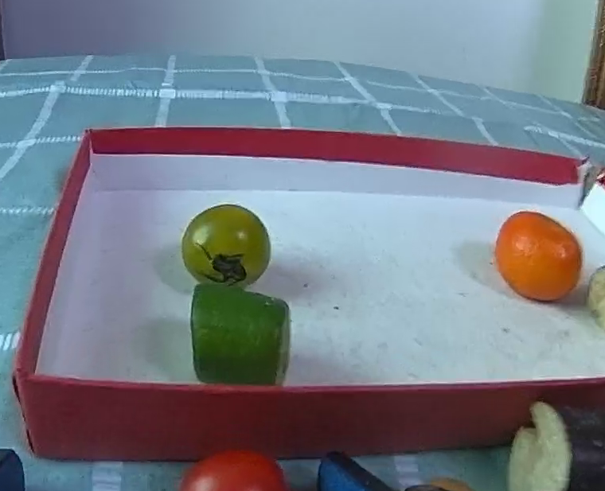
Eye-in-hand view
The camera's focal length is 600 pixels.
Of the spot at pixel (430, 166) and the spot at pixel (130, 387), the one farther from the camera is the spot at pixel (430, 166).
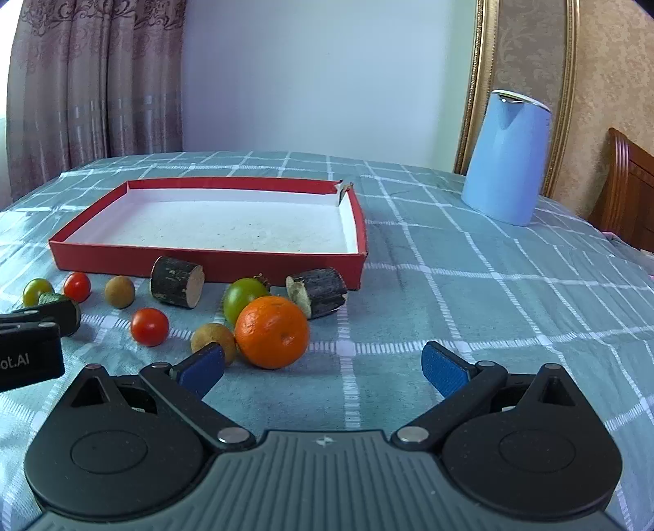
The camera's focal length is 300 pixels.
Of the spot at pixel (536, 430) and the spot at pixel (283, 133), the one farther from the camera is the spot at pixel (283, 133).
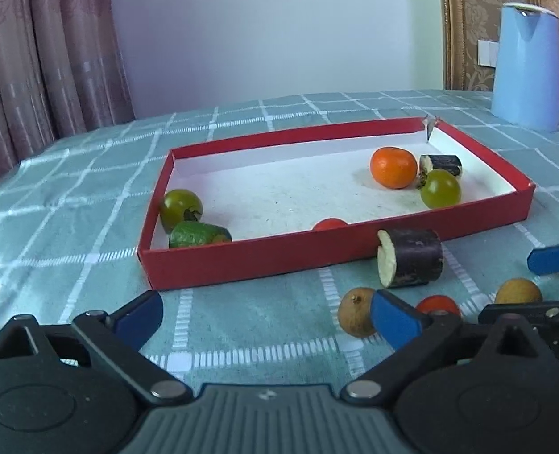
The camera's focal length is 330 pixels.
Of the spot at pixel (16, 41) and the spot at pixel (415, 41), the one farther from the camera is the spot at pixel (415, 41).
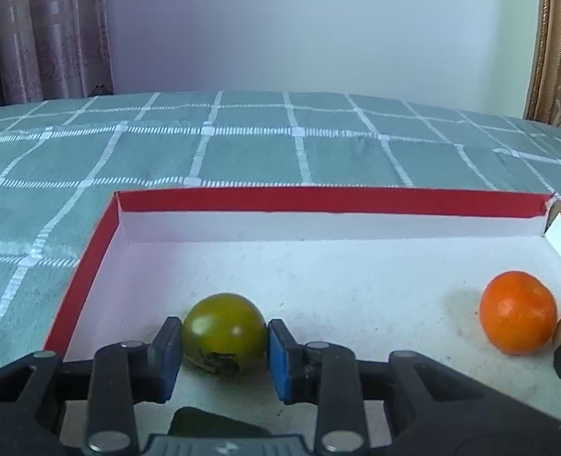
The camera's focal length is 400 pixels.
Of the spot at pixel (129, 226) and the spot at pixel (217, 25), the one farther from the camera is the spot at pixel (217, 25).
